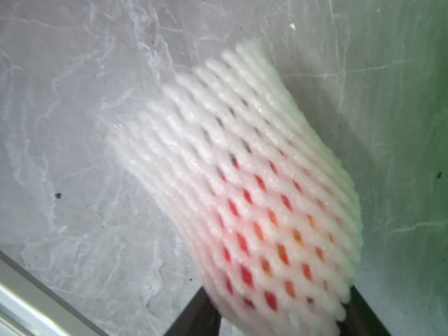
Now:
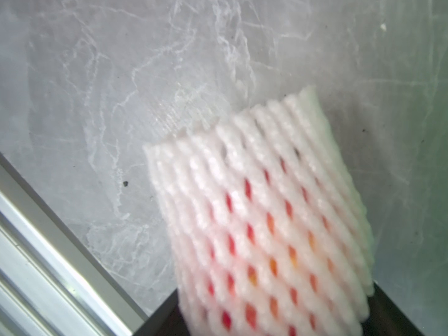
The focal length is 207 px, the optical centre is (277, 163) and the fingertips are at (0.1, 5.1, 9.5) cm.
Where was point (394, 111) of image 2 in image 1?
[312, 102]
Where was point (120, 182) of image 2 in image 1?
[52, 195]
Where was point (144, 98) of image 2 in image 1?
[68, 108]
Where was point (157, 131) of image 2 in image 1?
[86, 140]
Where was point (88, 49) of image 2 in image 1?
[1, 62]
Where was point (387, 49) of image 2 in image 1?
[298, 46]
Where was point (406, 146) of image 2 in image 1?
[326, 132]
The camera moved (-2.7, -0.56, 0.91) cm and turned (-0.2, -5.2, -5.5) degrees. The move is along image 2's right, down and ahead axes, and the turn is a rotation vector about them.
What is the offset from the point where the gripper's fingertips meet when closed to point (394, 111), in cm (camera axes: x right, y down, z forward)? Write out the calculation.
In image 1: (312, 102)
Lens distortion: small
Corrected for the turn = (312, 102) rotated by (0.2, 5.2, 5.5) degrees = (338, 105)
Disparity in x = 338 − 394 = -56 px
Pixels from centre = 338 − 277 = 61 px
Depth = (focal length × move right − pixels from centre × move ahead) ÷ disparity = (207 × (-2.7) − 61 × 0.91) ÷ (-56) = (-558.9 − 55.51) ÷ (-56) = -614.41 ÷ (-56) = 11.0 cm
Right of the camera ≈ 6.2 cm
Down from the camera ≈ -2.5 cm
Offset = (right, down, depth) − fingertips = (6.2, -2.5, 11.0) − (0.1, 5.1, 9.5) = (6.1, -7.6, 1.5) cm
Between the fingers? no
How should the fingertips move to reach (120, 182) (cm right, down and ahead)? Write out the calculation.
In image 1: (52, 195)
Lens distortion: small
Corrected for the turn = (52, 195) rotated by (0.2, 5.2, 5.5) degrees = (88, 173)
Disparity in x = 88 − 120 = -32 px
Pixels from centre = 88 − 277 = -189 px
Depth = (focal length × move right − pixels from centre × move ahead) ÷ disparity = (207 × (-2.7) − (-189) × 0.91) ÷ (-32) = (-558.9 − (-171.99)) ÷ (-32) = -386.91 ÷ (-32) = 12.1 cm
Right of the camera = (x − centre x) × depth ÷ focal length = (120 − 277) × 12.1 ÷ 207 = -9.2 cm
Down from the camera = (y − centre y) × depth ÷ focal length = (182 − 163) × 12.1 ÷ 207 = 1.1 cm
Offset = (right, down, depth) − fingertips = (-9.2, 1.1, 12.1) − (0.1, 5.1, 9.5) = (-9.3, -4.0, 2.6) cm
Between the fingers? no
